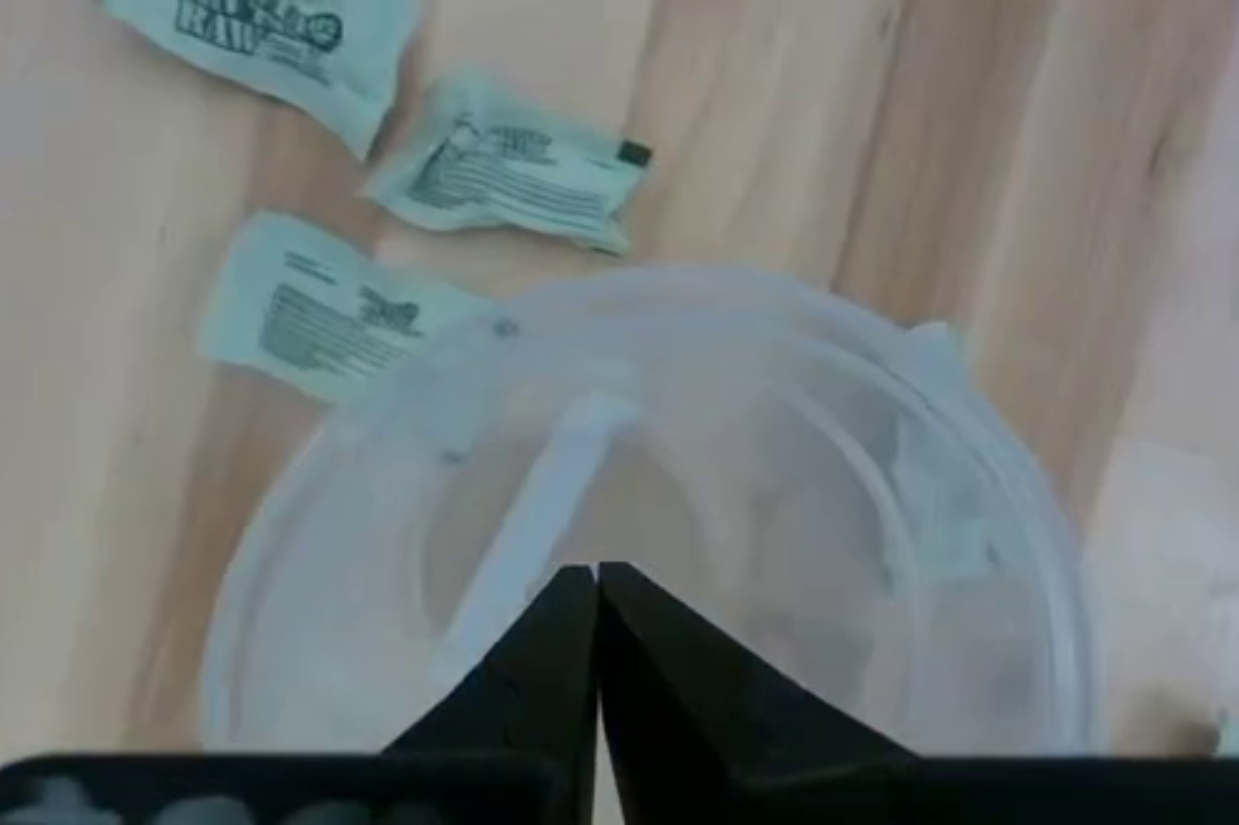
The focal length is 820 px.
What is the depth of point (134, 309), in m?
0.17
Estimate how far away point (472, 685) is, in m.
0.07
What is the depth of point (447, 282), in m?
0.17
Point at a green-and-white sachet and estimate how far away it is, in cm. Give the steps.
Pixel: (319, 317)
Edge pixels: (312, 394), (369, 260)
Apparent size = sqrt((369 - 312)^2 + (394 - 260)^2) = 146 px
Real size: about 3.0 cm
Distance from the camera = focal length * real size / apparent size = 820 * 3.0 / 146 = 16.8 cm
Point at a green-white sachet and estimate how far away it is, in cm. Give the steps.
Pixel: (500, 164)
Edge pixels: (414, 135), (621, 225)
Apparent size = sqrt((621 - 414)^2 + (225 - 135)^2) = 226 px
Real size: about 4.7 cm
Distance from the camera = focal length * real size / apparent size = 820 * 4.7 / 226 = 17.1 cm
